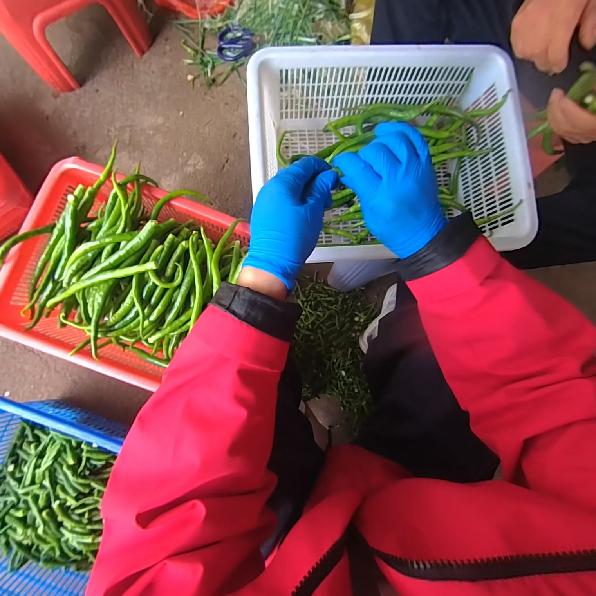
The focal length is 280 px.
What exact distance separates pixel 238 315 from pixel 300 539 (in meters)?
0.165

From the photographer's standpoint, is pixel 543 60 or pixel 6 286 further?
pixel 6 286

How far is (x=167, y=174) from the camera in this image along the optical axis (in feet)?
2.614

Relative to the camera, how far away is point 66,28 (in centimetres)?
81.1

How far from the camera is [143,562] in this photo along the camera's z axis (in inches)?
6.96

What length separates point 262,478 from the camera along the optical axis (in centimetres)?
23.3

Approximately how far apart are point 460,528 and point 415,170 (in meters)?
0.273

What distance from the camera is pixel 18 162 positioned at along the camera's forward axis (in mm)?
775

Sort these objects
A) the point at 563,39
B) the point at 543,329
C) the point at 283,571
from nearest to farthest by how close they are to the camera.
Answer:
the point at 283,571, the point at 543,329, the point at 563,39

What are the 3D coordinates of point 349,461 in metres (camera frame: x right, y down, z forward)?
(0.068, 0.215, 0.364)

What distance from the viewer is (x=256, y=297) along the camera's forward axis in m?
0.212

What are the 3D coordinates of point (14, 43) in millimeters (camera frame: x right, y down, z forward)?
(-685, -616, 670)

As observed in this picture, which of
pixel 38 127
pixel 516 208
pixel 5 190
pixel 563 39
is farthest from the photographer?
pixel 38 127

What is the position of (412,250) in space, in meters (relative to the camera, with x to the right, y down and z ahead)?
(0.112, -0.046, 0.270)

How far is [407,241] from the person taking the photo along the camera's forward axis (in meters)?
0.261

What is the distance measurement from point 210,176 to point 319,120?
1.232ft

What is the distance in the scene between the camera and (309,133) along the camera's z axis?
22.68 inches

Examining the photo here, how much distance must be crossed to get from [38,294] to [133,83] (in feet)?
2.266

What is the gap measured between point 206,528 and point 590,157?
2.606ft

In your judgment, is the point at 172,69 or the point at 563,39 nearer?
the point at 563,39

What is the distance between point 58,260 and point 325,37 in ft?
3.044

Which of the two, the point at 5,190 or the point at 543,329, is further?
the point at 5,190

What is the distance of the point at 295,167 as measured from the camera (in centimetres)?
23.3
